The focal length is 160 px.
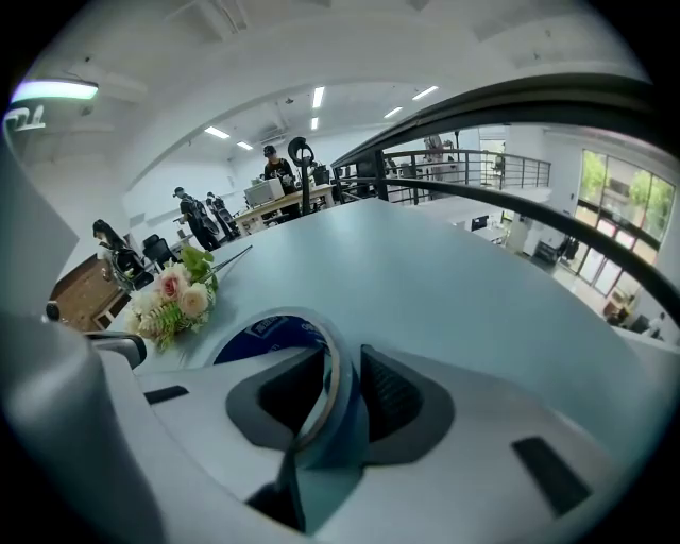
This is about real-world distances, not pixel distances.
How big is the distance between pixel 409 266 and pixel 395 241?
0.226 ft

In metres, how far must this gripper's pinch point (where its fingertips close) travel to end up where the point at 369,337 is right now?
0.03

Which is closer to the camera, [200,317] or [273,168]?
[200,317]

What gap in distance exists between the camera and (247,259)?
32.6 cm

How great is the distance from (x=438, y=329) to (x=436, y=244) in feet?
0.46

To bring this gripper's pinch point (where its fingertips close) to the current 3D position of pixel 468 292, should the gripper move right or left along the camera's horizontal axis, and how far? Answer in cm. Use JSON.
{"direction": "right", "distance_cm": 12.7}

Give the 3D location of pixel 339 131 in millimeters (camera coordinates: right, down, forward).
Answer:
(-75, -4785, 4553)

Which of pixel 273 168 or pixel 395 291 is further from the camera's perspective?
pixel 273 168

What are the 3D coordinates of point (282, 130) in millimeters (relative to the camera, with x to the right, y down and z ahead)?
(-2082, -4884, 4395)

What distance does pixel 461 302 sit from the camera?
0.404 ft

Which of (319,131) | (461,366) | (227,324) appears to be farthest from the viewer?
(319,131)

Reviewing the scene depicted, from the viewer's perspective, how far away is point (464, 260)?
16.6cm

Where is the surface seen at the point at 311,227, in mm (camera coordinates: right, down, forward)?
(-75, -106, 396)

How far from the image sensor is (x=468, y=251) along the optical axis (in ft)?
0.58

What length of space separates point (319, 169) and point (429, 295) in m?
4.38

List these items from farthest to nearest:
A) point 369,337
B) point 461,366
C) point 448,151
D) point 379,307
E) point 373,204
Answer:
1. point 448,151
2. point 373,204
3. point 379,307
4. point 369,337
5. point 461,366

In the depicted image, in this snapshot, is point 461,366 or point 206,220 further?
point 206,220

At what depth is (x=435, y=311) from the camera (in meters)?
0.12

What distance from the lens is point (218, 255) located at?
435mm

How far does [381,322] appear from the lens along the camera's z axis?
0.426 ft

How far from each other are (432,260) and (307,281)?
0.16 m

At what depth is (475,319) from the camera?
10.6 cm

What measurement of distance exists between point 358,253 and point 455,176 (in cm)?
357.4

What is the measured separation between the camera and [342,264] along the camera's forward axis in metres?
0.22

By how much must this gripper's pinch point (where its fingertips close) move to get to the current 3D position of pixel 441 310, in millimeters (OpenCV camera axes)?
(92, -18, 16)

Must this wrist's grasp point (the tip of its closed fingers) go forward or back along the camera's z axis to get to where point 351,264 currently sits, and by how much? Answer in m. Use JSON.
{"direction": "forward", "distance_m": 0.109}

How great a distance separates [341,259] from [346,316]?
0.10 meters
